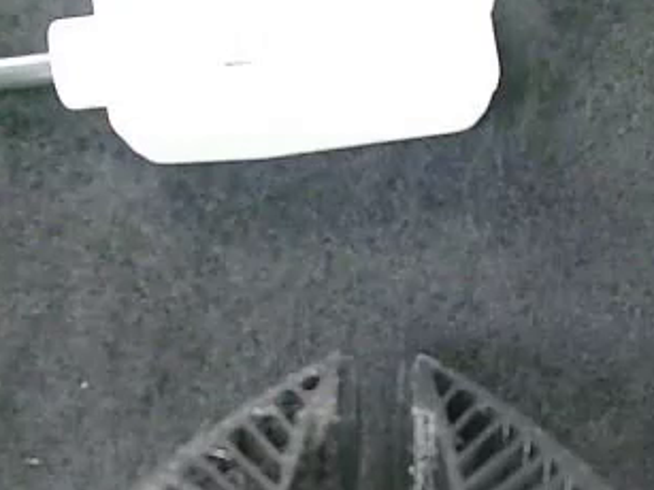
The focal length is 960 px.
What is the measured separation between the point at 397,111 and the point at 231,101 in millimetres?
21

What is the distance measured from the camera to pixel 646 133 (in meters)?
0.14

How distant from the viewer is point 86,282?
0.14 metres

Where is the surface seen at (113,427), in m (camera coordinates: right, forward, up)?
(-0.029, 0.136, -0.025)

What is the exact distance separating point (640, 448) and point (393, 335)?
0.04 metres

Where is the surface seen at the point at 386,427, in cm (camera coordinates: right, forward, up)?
(0.8, 13.2, -2.5)

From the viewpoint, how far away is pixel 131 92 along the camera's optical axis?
12.4 cm

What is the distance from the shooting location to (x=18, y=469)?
13.6 cm

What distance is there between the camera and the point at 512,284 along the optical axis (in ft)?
0.44

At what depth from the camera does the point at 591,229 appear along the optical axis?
13.4 cm

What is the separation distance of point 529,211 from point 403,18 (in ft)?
0.11

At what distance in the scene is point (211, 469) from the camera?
0.10m

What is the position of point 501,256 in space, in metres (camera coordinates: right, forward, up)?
(0.025, 0.135, -0.002)

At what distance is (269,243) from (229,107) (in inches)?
0.89

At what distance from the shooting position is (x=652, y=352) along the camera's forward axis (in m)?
0.13

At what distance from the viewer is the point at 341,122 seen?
0.403ft

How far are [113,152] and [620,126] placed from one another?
7.2cm

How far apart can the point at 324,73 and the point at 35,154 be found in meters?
0.05
